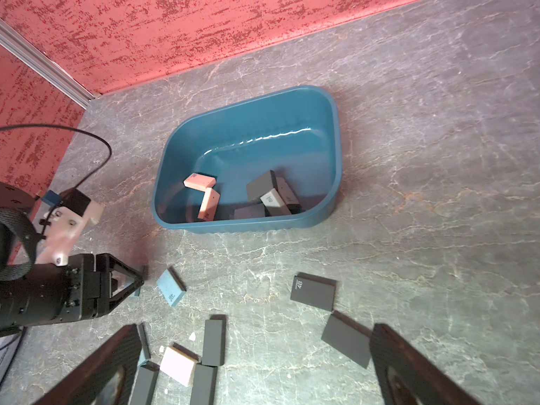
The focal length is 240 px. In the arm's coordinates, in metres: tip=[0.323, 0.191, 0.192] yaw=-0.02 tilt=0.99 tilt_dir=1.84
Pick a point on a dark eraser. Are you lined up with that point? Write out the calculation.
Dark eraser: pixel (214, 326)
Going straight down, the gripper lands at: (324, 336)
Gap right in the image ≈ -0.126 m
Gap up in the image ≈ 0.008 m
Image right, in the arm's axes = (cos(yaw), sin(yaw)) = (cos(-0.02), sin(-0.02)) = (1.000, -0.020)
Image up, in the arm's axes = (-sin(yaw), cos(yaw)) = (0.020, 1.000)
Move = gap right · image right + gap up · image up = -0.126 · (1.000, -0.020) + 0.008 · (0.020, 1.000) = (-0.126, 0.011) m
Goal = tip + move = (0.323, 0.191) + (-0.126, 0.011) = (0.197, 0.202) m
Distance to move = √((-0.126)² + 0.011²) = 0.126 m
Lined up (within 0.02 m)? 0.126 ≥ 0.02, so no
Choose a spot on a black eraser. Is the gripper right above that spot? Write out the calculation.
Black eraser: pixel (345, 336)
Going straight down, the gripper lands at: (324, 336)
Gap right in the image ≈ 0.021 m
Gap up in the image ≈ -0.001 m
Image right, in the arm's axes = (cos(yaw), sin(yaw)) = (cos(-0.02), sin(-0.02)) = (1.000, -0.020)
Image up, in the arm's axes = (-sin(yaw), cos(yaw)) = (0.020, 1.000)
Move = gap right · image right + gap up · image up = 0.021 · (1.000, -0.020) + (-0.001) · (0.020, 1.000) = (0.021, -0.001) m
Goal = tip + move = (0.323, 0.191) + (0.021, -0.001) = (0.344, 0.190) m
Distance to move = √(0.021² + (-0.001)²) = 0.021 m
Lined up (within 0.02 m)? 0.021 ≥ 0.02, so no
